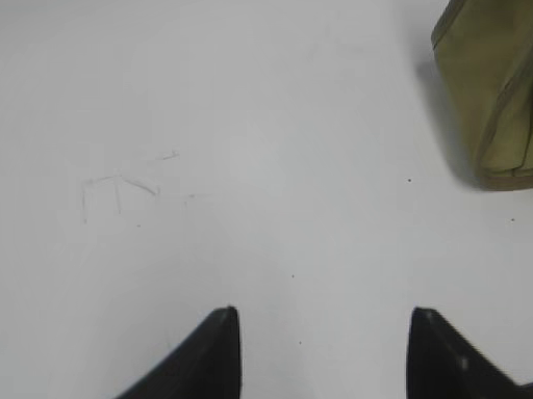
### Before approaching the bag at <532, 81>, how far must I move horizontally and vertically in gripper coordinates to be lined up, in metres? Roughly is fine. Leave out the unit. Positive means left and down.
[-0.13, -0.03]

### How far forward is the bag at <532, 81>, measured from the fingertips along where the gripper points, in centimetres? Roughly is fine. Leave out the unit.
22

